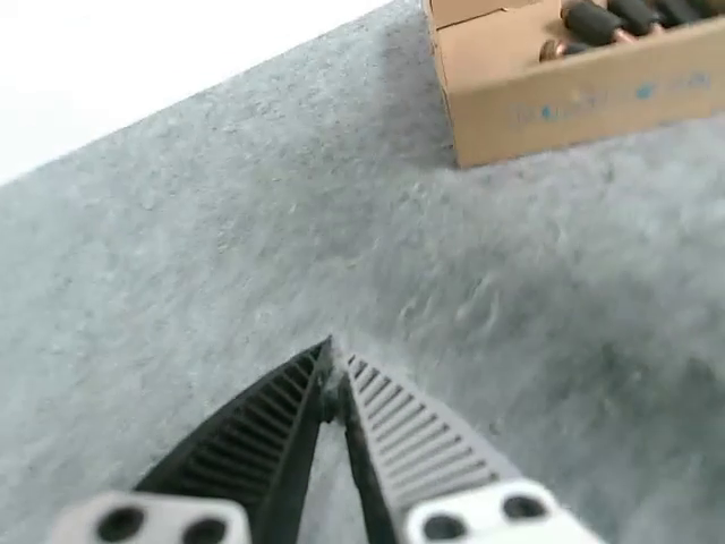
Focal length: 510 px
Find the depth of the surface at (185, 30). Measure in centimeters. Its depth is about 38.2 centimeters.
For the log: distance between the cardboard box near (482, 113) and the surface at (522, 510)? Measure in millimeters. It comes to 196 millimeters.
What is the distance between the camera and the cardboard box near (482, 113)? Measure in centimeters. 23.8 centimeters or so.
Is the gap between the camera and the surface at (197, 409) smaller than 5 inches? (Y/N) N.
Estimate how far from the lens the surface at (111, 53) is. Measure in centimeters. Roughly 38.0 centimeters.
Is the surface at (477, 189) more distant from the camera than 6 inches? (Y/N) Y.
